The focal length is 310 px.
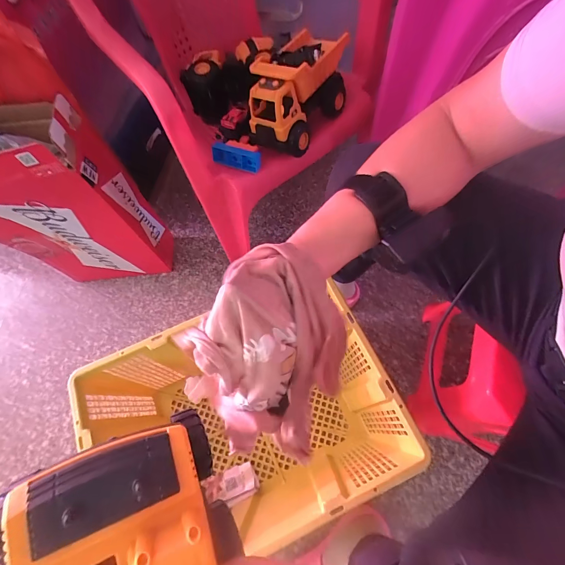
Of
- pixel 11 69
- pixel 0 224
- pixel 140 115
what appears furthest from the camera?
pixel 140 115

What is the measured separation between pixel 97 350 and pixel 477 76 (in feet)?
3.02

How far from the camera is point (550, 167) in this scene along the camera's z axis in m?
0.36

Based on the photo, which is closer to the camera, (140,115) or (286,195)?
(140,115)

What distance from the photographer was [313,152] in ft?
2.03

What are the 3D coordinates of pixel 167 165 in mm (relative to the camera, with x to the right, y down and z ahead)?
(-348, -356, 938)

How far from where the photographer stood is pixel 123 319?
2.762 ft

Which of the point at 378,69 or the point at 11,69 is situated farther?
the point at 378,69

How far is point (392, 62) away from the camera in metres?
0.55

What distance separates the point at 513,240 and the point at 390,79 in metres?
0.40

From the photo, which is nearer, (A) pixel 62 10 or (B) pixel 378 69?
(A) pixel 62 10

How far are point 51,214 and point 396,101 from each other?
2.291 ft

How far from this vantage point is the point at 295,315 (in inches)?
9.89

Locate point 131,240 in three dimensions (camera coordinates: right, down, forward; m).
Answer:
(-0.347, -0.097, 0.714)

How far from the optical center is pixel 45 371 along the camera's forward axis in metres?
0.79

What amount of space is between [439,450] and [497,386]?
0.32 m

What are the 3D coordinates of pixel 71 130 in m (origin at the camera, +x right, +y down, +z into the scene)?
(-0.341, -0.245, 0.501)

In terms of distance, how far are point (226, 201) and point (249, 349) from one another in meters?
0.45

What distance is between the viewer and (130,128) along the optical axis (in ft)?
2.62

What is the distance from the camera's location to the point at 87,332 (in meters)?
0.83

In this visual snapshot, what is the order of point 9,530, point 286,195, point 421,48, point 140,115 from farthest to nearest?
1. point 286,195
2. point 140,115
3. point 421,48
4. point 9,530

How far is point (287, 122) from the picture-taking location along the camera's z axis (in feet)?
1.77

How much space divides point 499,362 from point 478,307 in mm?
121
